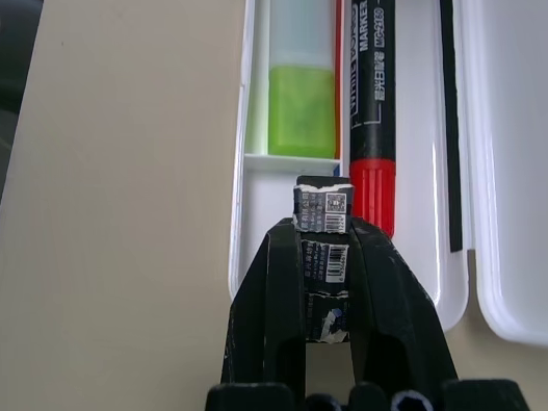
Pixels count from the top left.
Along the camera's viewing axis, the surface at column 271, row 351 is 0.077 m out.
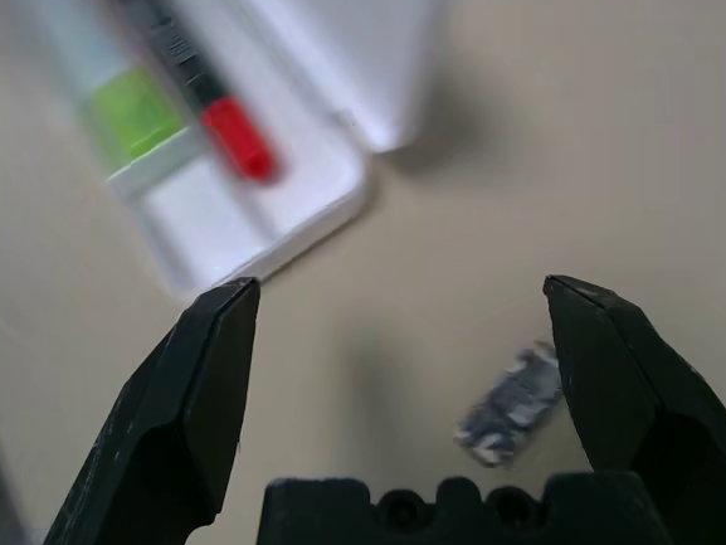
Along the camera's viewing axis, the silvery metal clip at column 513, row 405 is 0.157 m out.
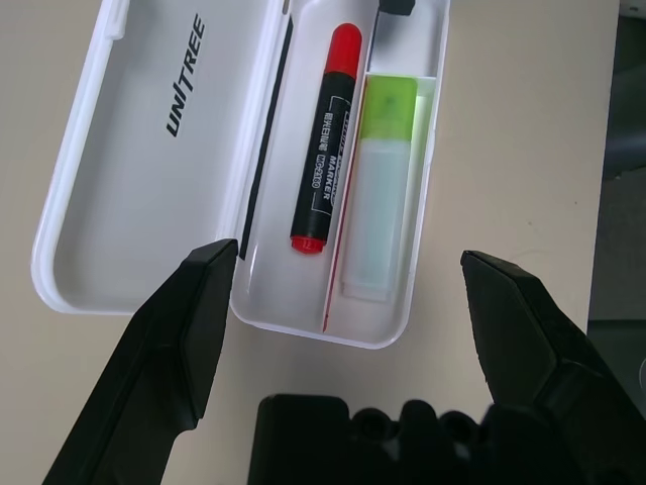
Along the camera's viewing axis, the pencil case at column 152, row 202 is 0.157 m out.
